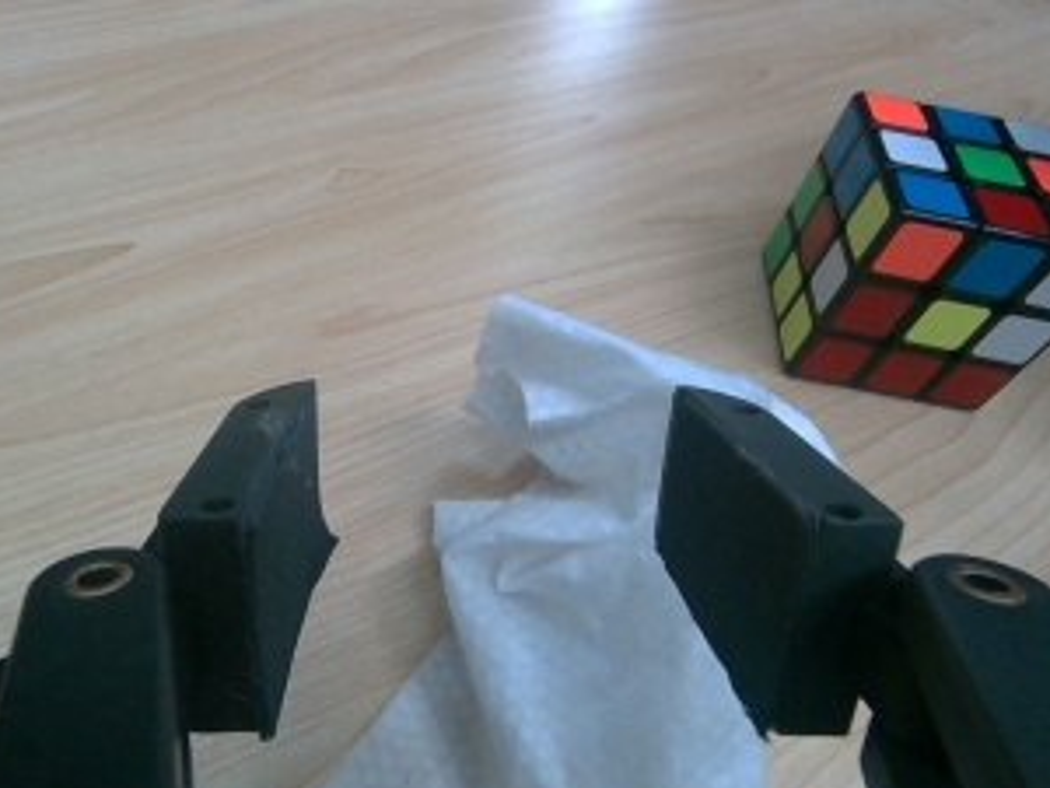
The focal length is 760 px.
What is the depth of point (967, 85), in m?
0.336
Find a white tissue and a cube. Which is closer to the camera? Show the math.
White tissue: pixel (565, 730), depth ≈ 14.5 cm
Cube: pixel (950, 246), depth ≈ 17.3 cm
Comparison: 14.5 < 17.3
Closer to the camera: white tissue
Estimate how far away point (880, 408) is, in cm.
21.1
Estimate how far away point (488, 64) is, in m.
0.302
